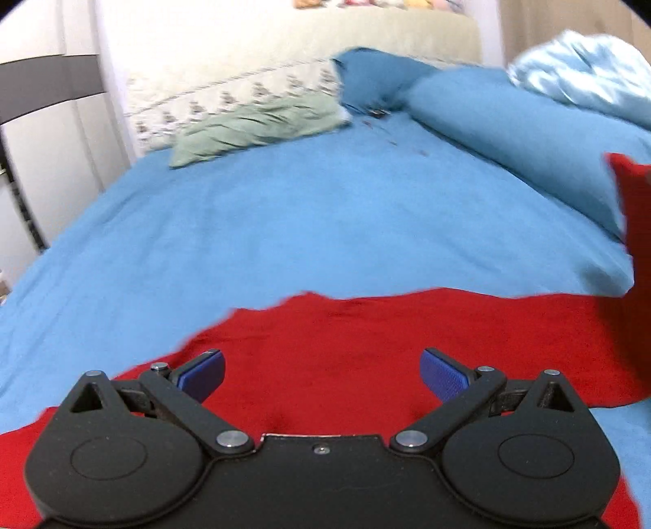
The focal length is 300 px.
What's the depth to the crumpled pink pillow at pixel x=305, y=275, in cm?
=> No crumpled pink pillow visible
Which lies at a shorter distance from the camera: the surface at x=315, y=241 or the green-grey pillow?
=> The surface at x=315, y=241
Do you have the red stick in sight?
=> No
